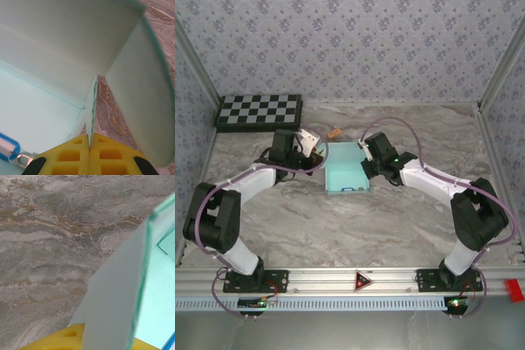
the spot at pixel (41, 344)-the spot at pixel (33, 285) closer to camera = spot at pixel (41, 344)
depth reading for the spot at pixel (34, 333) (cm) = 19
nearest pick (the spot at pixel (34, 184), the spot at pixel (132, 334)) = spot at pixel (132, 334)
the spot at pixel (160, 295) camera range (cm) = 23
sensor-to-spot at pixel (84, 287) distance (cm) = 22
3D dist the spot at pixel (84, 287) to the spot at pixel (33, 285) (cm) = 5
